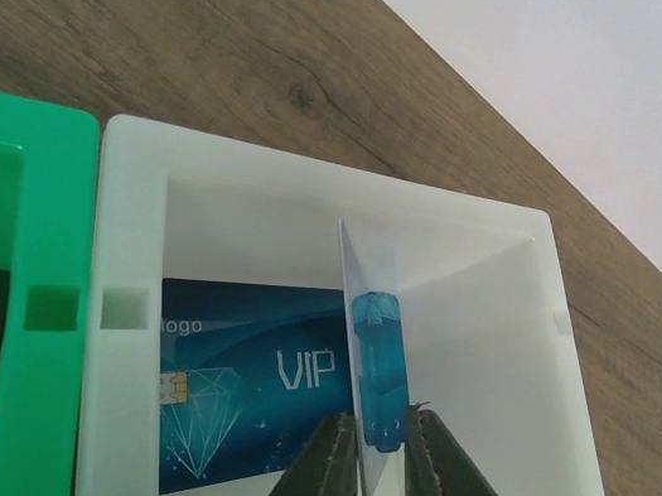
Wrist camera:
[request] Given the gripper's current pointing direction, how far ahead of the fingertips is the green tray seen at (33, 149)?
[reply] 0.8 centimetres
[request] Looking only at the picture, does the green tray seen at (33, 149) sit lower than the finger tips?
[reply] no
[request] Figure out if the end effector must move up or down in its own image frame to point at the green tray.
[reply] up
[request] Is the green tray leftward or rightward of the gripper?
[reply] left
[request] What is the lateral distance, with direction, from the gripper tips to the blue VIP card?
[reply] 3.9 centimetres left
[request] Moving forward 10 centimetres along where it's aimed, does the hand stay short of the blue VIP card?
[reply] no
